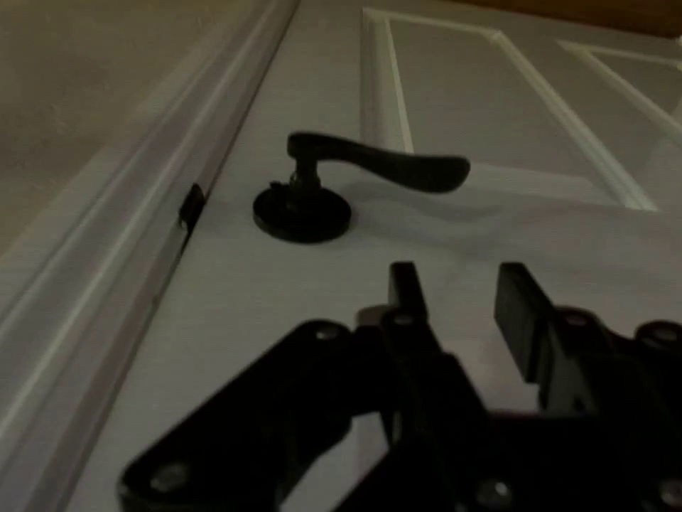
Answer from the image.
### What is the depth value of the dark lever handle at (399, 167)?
10.8 in

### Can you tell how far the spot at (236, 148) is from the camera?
14.8 in

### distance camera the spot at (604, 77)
24.2 in

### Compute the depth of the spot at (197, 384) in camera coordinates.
8.5 in

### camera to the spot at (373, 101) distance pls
18.7 in

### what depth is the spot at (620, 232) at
13.4 in

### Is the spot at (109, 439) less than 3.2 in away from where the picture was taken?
no

